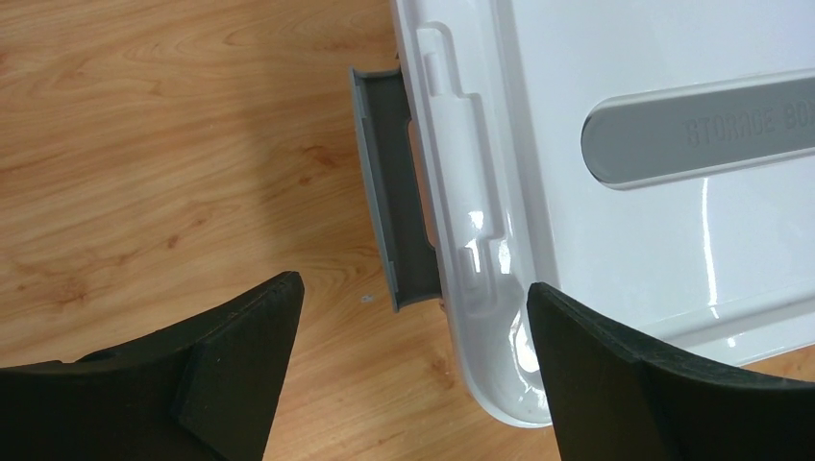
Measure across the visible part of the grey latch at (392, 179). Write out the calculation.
Physical size ≈ 9.9 cm
Edges: (373, 72), (414, 302)
Size in the image = √((414 - 373)² + (302 - 72)²) = 234 px
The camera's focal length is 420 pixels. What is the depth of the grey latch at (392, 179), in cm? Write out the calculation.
Distance from the camera = focal length × physical size / size in the image = 420 × 9.9 / 234 = 17.8 cm
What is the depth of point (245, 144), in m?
0.282
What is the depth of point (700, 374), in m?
0.070
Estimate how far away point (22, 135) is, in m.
0.256
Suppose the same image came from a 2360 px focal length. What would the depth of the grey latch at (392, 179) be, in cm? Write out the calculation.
Distance from the camera = focal length × physical size / size in the image = 2360 × 9.9 / 234 = 99.8 cm
